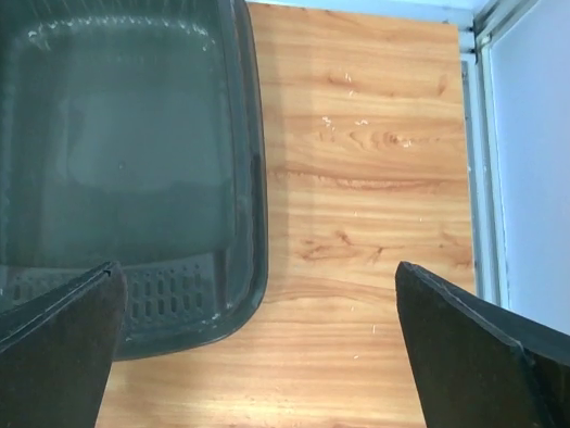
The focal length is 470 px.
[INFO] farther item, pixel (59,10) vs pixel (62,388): Pixel (59,10).
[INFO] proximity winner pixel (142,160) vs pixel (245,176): Pixel (245,176).
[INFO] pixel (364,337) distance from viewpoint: 462 millimeters.
